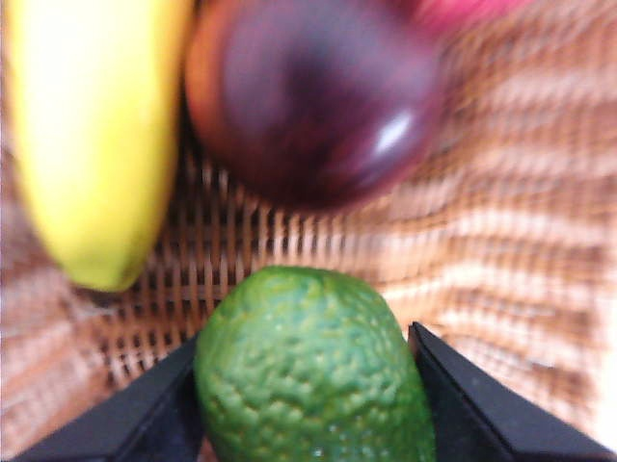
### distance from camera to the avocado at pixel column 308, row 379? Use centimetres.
7.7 centimetres

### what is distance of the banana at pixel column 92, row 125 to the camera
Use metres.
0.105 metres

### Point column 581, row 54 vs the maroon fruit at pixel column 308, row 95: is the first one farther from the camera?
Yes

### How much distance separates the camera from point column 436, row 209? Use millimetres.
171 millimetres

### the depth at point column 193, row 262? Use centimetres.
16.0 centimetres

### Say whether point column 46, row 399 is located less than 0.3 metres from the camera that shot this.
Yes

